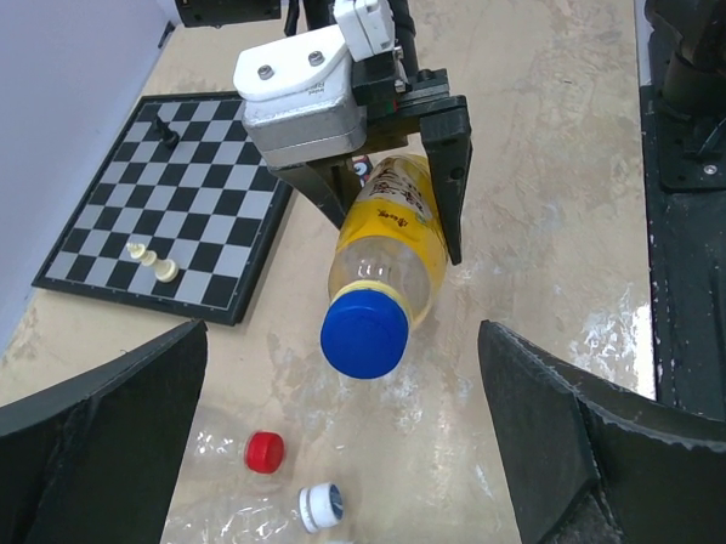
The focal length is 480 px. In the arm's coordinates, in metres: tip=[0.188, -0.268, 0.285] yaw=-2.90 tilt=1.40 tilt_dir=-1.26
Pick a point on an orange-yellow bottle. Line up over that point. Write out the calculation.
Orange-yellow bottle: at (387, 271)
Where the gripper would land: (357, 349)
Error right in the image: about 0.006 m
Error up in the image: about 0.039 m
Image right, in the arm's axes = (cos(yaw), sin(yaw)) = (cos(-2.90), sin(-2.90)) = (-0.971, -0.239)
Image up, in the arm's axes = (-sin(yaw), cos(yaw)) = (0.239, -0.971)
Move = error right * image right + error up * image up = 0.006 * (-0.971, -0.239) + 0.039 * (0.239, -0.971) = (0.003, -0.039) m
Goal = tip + move = (0.188, -0.268) + (0.003, -0.039) = (0.191, -0.307) m
Length of the move = sqrt(0.003^2 + (-0.039)^2) = 0.039 m
Lined up already (within 0.02 m)? 0.039 >= 0.02, so no
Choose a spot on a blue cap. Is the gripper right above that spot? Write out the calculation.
Blue cap: at (366, 324)
Where the gripper would land: (357, 349)
Error right in the image: about 0.005 m
Error up in the image: about 0.007 m
Image right, in the arm's axes = (cos(yaw), sin(yaw)) = (cos(-2.90), sin(-2.90)) = (-0.971, -0.239)
Image up, in the arm's axes = (-sin(yaw), cos(yaw)) = (0.239, -0.971)
Move = error right * image right + error up * image up = 0.005 * (-0.971, -0.239) + 0.007 * (0.239, -0.971) = (-0.003, -0.008) m
Goal = tip + move = (0.188, -0.268) + (-0.003, -0.008) = (0.185, -0.276) m
Length of the move = sqrt((-0.003)^2 + (-0.008)^2) = 0.009 m
Lined up (within 0.02 m)? 0.009 < 0.02, so yes
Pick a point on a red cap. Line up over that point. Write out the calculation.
Red cap: at (266, 446)
Where the gripper would land: (357, 349)
Error right in the image: about -0.154 m
Error up in the image: about 0.010 m, ignoring height (the point only appears below the landing spot because of the viewpoint)
Image right, in the arm's axes = (cos(yaw), sin(yaw)) = (cos(-2.90), sin(-2.90)) = (-0.971, -0.239)
Image up, in the arm's axes = (-sin(yaw), cos(yaw)) = (0.239, -0.971)
Move = error right * image right + error up * image up = -0.154 * (-0.971, -0.239) + 0.010 * (0.239, -0.971) = (0.152, 0.027) m
Goal = tip + move = (0.188, -0.268) + (0.152, 0.027) = (0.340, -0.241) m
Length of the move = sqrt(0.152^2 + 0.027^2) = 0.154 m
Lined up already (within 0.02 m)? 0.154 >= 0.02, so no
